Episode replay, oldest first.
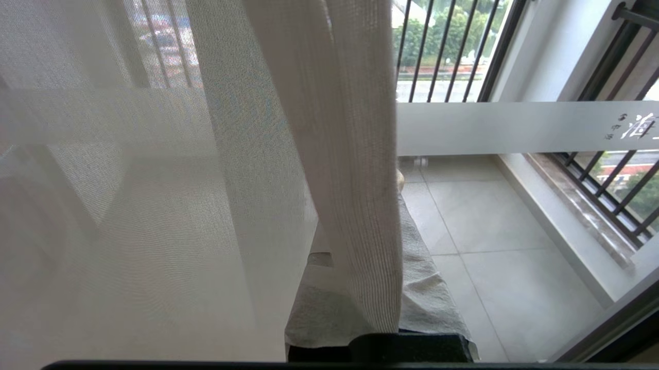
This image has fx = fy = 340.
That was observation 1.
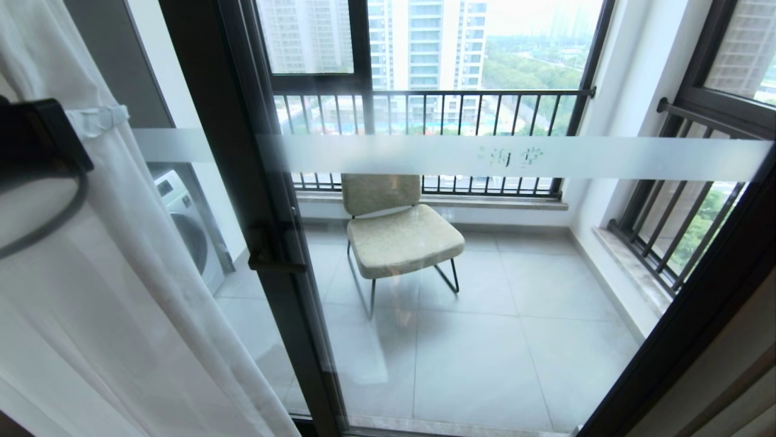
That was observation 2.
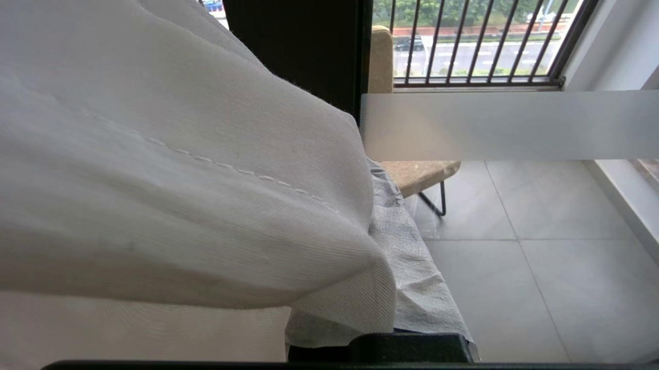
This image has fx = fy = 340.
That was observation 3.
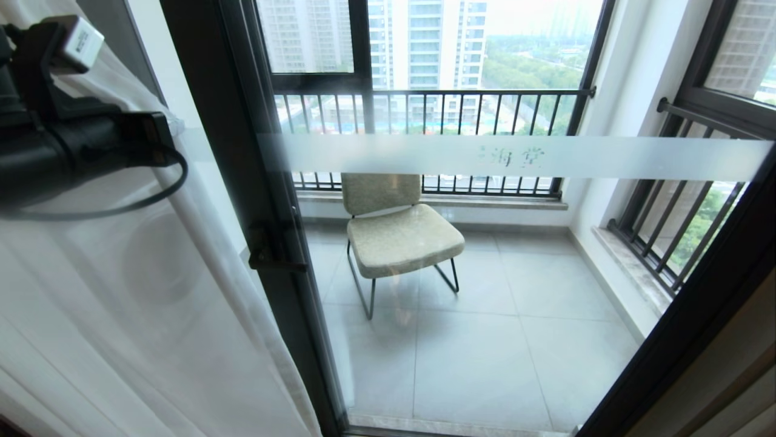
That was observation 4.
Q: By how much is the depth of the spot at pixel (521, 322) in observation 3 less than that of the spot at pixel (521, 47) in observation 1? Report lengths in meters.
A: 0.42 metres
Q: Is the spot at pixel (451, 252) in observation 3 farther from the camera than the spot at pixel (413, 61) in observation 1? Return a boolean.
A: False
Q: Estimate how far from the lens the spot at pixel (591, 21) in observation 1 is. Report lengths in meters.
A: 1.48 metres
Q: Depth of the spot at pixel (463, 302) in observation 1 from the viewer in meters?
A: 1.52 metres
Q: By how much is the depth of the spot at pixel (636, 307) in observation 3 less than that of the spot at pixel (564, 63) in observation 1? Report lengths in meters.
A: 0.26 metres
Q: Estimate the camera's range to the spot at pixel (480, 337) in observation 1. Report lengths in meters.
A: 1.44 metres
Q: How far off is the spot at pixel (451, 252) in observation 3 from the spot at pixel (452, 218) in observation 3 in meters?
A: 0.19 metres
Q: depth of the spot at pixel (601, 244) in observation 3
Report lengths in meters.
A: 1.52 metres
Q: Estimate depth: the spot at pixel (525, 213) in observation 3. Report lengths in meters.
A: 1.64 metres
